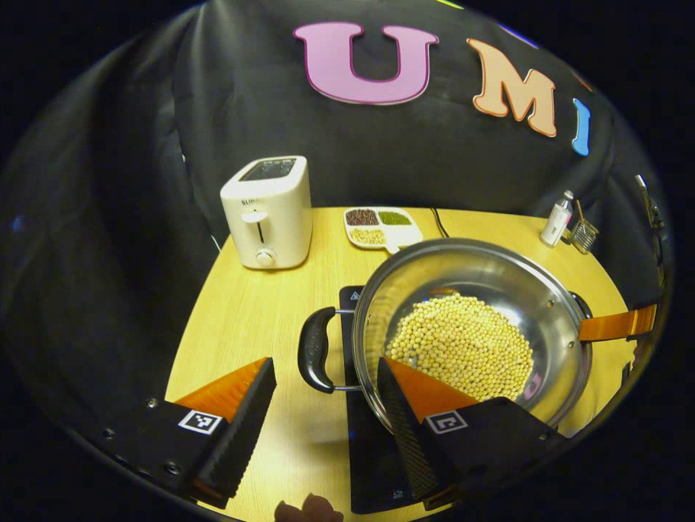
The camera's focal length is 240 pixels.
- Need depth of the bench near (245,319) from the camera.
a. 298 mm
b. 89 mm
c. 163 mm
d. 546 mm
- a.
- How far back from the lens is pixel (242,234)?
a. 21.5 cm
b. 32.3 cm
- b.
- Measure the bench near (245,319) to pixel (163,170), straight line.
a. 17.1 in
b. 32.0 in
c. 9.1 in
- a.
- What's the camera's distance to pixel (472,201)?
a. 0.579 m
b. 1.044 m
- a.
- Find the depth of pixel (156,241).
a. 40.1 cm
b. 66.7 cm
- a.
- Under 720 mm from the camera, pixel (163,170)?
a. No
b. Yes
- b.
